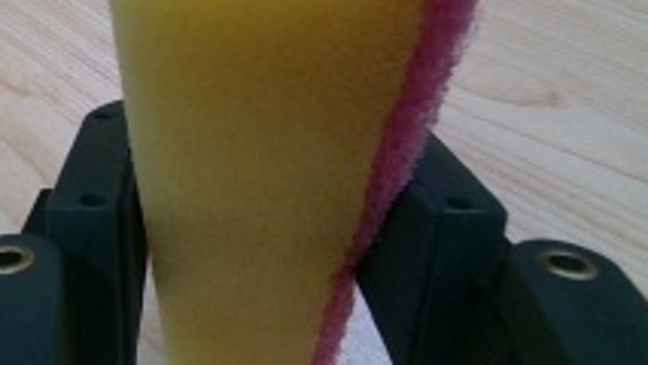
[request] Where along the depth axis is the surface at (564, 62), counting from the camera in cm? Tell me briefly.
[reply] 20.7 centimetres from the camera.
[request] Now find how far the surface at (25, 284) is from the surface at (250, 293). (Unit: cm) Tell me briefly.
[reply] Straight line: 3.0 centimetres.
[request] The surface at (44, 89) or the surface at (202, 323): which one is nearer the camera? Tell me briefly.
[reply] The surface at (202, 323) is closer.
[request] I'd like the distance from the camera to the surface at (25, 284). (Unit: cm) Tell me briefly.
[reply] It's roughly 6.1 centimetres from the lens.
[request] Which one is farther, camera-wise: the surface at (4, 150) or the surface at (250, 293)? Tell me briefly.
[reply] Farther: the surface at (4, 150)
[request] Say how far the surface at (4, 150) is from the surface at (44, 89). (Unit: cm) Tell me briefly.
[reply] My estimate is 2.4 centimetres.
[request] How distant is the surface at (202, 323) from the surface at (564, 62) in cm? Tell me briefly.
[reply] They're about 15.6 centimetres apart.
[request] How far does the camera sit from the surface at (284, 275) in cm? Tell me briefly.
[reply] 8.1 centimetres or so.
